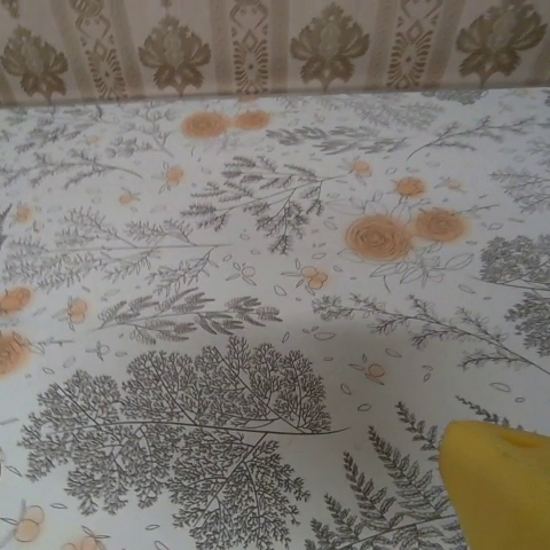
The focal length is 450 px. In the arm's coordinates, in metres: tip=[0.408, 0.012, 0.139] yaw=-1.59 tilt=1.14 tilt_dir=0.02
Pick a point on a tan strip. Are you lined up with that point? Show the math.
Tan strip: pixel (127, 45)
Spot straight below the gripper: (248, 547)
Gap right in the picture ≈ -0.084 m
Gap up in the picture ≈ 0.397 m
Picture right, in the arm's axes = (cos(yaw), sin(yaw)) = (cos(-1.59), sin(-1.59)) = (-0.019, -1.000)
Picture up, in the arm's axes = (-sin(yaw), cos(yaw)) = (1.000, -0.019)
Move = gap right · picture right + gap up · picture up = -0.084 · (-0.019, -1.000) + 0.397 · (1.000, -0.019) = (0.399, 0.076) m
New position = tip + move = (0.408, 0.012) + (0.399, 0.076) = (0.807, 0.088) m
Length of the move = √(0.399² + 0.076²) = 0.406 m
Lined up (within 0.02 m)? 0.406 ≥ 0.02, so no
